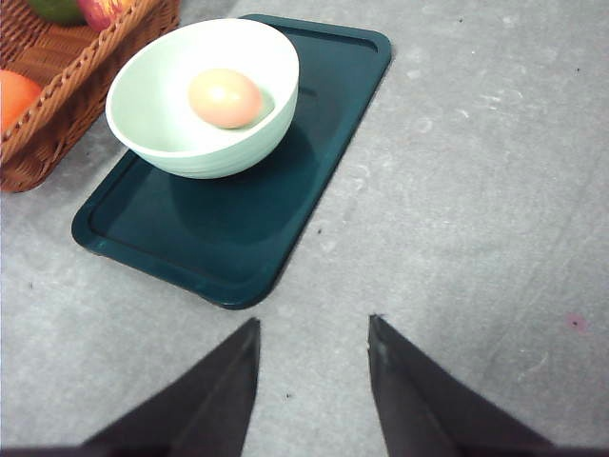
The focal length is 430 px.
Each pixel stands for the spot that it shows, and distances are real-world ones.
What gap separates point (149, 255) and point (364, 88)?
207 millimetres

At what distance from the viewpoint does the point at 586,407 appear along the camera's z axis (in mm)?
217

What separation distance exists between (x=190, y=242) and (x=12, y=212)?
6.15 inches

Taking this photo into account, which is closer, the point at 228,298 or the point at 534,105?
the point at 228,298

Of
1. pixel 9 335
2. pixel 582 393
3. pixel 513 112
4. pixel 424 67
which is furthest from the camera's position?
pixel 424 67

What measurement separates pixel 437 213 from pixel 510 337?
88mm

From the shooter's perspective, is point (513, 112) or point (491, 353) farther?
point (513, 112)

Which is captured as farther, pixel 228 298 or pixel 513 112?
pixel 513 112

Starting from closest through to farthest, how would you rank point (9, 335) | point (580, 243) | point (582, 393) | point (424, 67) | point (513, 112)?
point (582, 393)
point (580, 243)
point (9, 335)
point (513, 112)
point (424, 67)

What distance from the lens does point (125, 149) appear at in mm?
353

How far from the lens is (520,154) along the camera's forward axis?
30.0 cm

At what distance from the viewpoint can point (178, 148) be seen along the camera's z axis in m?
0.322

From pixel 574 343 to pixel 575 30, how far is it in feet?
0.868

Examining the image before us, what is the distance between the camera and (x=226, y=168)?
0.911ft

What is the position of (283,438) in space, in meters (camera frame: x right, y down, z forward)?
(-0.016, 0.112, 0.230)

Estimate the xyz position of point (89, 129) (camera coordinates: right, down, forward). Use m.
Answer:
(-0.191, -0.084, 0.371)

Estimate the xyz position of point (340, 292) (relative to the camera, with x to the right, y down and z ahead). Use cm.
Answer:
(1.7, 4.1, 26.6)

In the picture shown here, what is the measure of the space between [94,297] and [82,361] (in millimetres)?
42

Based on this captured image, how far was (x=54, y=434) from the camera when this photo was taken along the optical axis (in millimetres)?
246

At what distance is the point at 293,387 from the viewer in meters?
0.242

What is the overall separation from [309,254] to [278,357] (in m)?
0.068

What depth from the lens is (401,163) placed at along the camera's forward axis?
31.0cm

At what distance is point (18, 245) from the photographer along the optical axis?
1.046 feet
